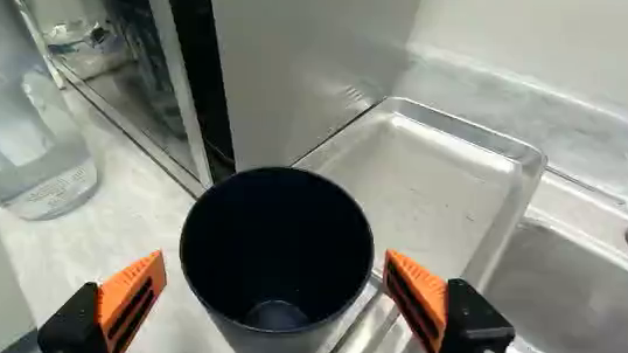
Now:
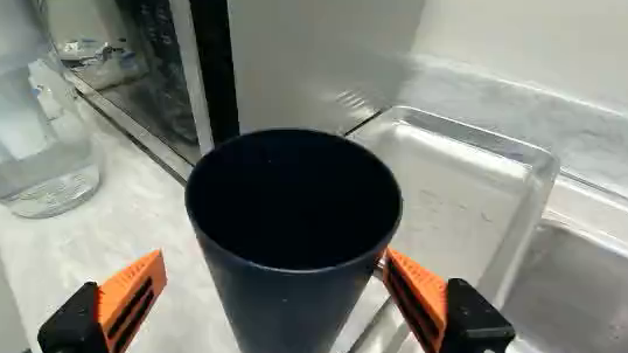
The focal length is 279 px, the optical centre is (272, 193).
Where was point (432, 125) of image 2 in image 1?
[426, 118]
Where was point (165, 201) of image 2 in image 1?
[162, 201]
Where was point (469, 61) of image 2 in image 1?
[466, 52]
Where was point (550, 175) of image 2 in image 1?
[536, 173]
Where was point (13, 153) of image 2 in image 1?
[13, 161]
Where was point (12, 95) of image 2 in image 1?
[6, 107]
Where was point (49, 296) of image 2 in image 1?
[58, 296]
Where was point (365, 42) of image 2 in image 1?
[360, 41]
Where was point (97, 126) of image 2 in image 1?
[89, 118]
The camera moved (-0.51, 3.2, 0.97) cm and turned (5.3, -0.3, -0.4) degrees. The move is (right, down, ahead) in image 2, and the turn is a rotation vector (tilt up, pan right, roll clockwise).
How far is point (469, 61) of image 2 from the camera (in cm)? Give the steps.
In image 1: (466, 52)
Lens distortion: small
With the camera's turn undone = (466, 52) rotated by (-5.3, 0.3, 0.4) degrees = (461, 84)
Parallax in y = 84 - 61 = 23 px
Pixels from centre = 84 - 193 = -109 px
Depth = (focal length * move down - pixels from centre * move ahead) / parallax = (279 * 3.2 - (-109) * 0.97) / 23 = (892.8 - (-105.73)) / 23 = 998.53 / 23 = 43.4 cm
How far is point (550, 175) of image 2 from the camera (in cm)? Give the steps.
In image 1: (536, 173)
Lens distortion: small
With the camera's turn undone = (536, 173) rotated by (-5.3, 0.3, 0.4) degrees = (538, 201)
Parallax in y = 201 - 175 = 26 px
Pixels from centre = 201 - 193 = 8 px
Depth = (focal length * move down - pixels from centre * move ahead) / parallax = (279 * 3.2 - 8 * 0.97) / 26 = (892.8 - 7.76) / 26 = 885.04 / 26 = 34.0 cm
